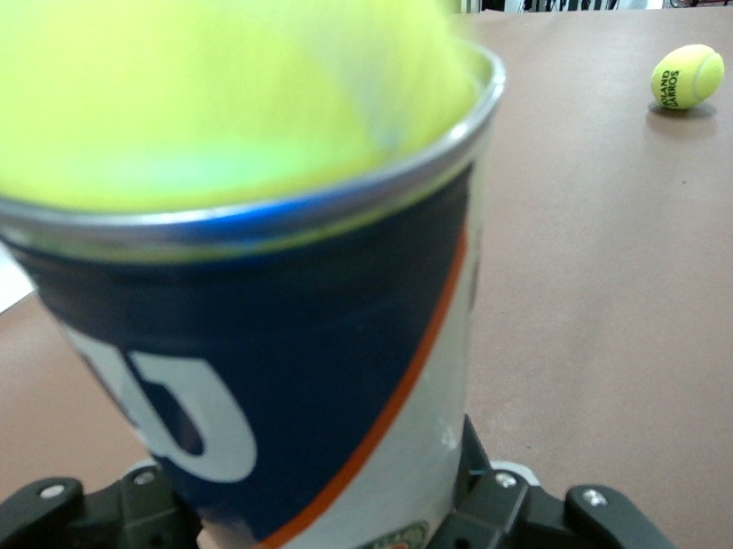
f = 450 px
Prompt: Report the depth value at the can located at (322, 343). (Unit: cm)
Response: The estimated depth of the can located at (322, 343) from the camera is 6.9 cm.

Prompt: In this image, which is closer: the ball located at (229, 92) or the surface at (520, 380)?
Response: Depth-wise, of the ball located at (229, 92) and the surface at (520, 380), the nearer is the ball located at (229, 92).

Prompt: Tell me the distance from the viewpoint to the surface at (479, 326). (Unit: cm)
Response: From the lens, the surface at (479, 326) is about 30.4 cm away.

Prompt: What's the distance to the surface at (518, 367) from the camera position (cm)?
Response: Measured from the camera, the surface at (518, 367) is 27.4 cm away.

